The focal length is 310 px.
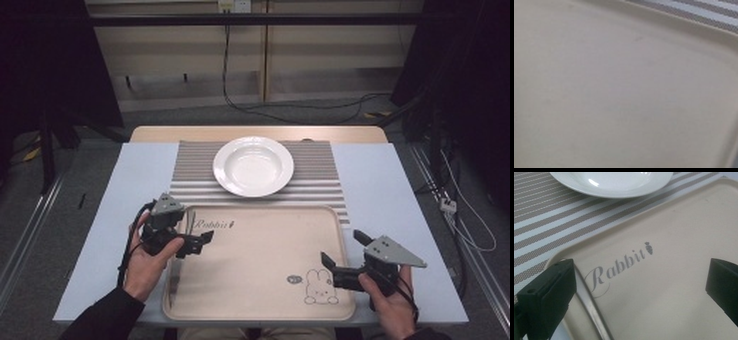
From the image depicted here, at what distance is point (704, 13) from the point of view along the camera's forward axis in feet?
0.866

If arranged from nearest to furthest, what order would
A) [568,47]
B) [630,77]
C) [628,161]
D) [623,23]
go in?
[628,161] → [630,77] → [568,47] → [623,23]

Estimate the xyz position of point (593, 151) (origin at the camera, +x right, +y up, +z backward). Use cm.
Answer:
(-1.7, -3.5, -16.4)

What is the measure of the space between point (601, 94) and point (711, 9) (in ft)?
0.452

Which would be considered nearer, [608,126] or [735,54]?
[608,126]

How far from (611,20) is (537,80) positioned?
0.084m

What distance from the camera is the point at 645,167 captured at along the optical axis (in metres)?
0.158

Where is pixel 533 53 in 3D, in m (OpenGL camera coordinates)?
(-0.068, 0.023, -0.222)

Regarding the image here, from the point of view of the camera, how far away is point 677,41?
229mm

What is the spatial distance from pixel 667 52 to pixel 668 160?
0.284 feet

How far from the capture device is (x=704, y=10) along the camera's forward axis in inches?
10.48

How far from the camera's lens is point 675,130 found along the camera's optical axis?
0.174 m

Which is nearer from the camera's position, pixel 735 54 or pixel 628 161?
pixel 628 161

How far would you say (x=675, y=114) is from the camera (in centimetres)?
18.2

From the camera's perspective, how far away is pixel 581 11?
0.261 m

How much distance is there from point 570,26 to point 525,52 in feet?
0.142

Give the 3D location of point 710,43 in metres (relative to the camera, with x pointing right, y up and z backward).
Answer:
(0.061, 0.030, -0.225)

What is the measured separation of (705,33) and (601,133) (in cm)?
11.0

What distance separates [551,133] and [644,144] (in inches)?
2.01

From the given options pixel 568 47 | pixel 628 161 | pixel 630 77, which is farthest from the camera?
pixel 568 47

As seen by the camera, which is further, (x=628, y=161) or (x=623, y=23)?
(x=623, y=23)

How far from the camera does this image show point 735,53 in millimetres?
217

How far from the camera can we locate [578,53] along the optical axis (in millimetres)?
222
